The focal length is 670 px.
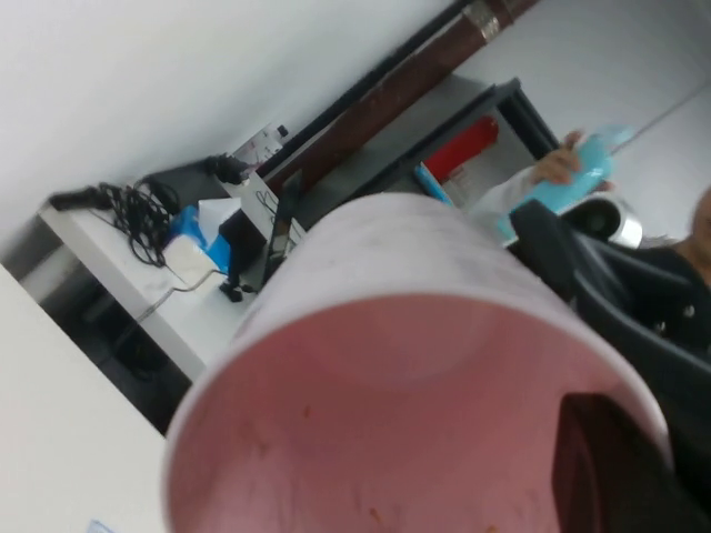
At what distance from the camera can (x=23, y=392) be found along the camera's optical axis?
2.085 ft

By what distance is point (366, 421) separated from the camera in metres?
0.16

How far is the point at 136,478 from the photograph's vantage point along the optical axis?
685 millimetres

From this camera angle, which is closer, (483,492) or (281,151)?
(483,492)

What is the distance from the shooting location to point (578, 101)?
2743 mm

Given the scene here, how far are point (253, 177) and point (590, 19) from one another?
1.58 metres

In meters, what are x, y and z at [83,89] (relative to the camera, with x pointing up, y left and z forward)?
(0.191, 0.285, 0.709)

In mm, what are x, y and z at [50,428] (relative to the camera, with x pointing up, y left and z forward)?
(-145, 286, 634)

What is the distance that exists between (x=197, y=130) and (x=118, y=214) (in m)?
0.28

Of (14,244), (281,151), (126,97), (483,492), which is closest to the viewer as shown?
(483,492)

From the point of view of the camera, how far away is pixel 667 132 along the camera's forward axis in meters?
2.67

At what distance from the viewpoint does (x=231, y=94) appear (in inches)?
48.14

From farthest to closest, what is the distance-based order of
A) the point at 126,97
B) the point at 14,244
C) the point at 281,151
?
the point at 281,151 → the point at 14,244 → the point at 126,97

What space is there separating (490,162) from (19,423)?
2.34m

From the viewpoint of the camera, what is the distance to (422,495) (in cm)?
14.8

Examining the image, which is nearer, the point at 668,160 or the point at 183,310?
the point at 183,310

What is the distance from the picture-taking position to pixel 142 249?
3.470 ft

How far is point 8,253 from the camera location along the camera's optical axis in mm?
994

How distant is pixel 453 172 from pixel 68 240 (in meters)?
1.97

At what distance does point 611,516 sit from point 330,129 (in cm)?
271.2

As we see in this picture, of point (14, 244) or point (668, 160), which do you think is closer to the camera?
point (14, 244)

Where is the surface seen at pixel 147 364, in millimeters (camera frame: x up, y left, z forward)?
(-135, 309, 992)

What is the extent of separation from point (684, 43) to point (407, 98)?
110.6 cm
